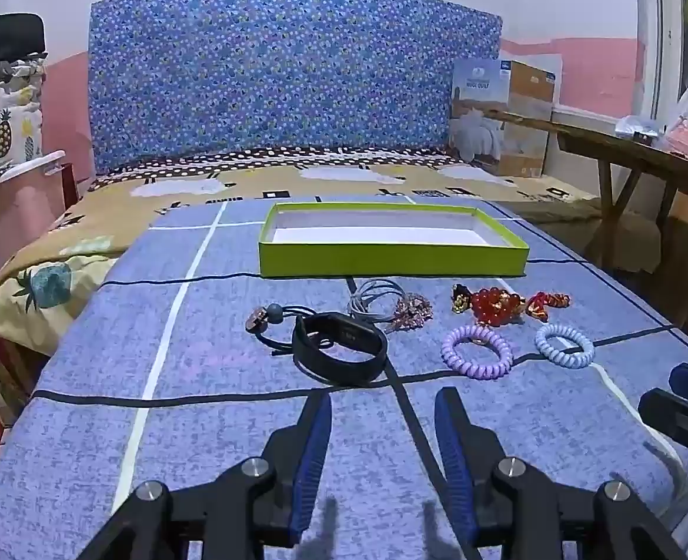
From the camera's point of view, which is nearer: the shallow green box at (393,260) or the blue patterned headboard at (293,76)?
the shallow green box
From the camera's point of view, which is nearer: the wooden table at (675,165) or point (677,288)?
the wooden table at (675,165)
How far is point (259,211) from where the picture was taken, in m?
0.538 m
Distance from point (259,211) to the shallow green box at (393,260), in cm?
27.8 cm
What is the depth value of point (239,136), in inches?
56.5 in
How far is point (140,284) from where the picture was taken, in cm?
31.8 cm
